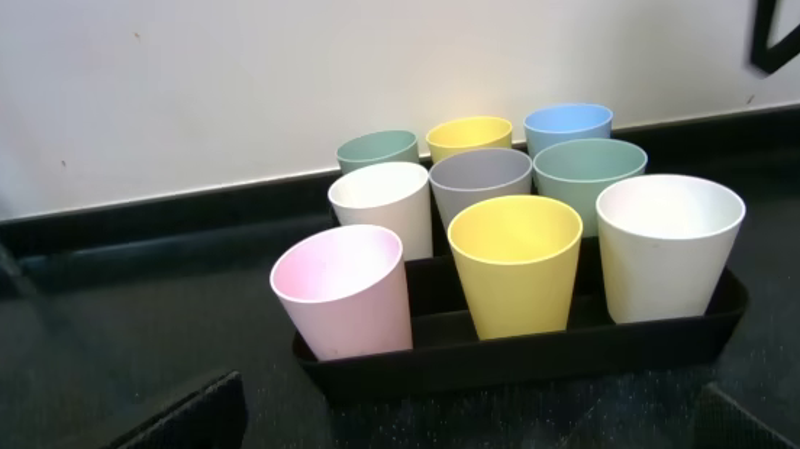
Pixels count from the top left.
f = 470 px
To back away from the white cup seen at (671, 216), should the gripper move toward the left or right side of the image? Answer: left
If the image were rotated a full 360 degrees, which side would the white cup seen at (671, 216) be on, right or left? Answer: right
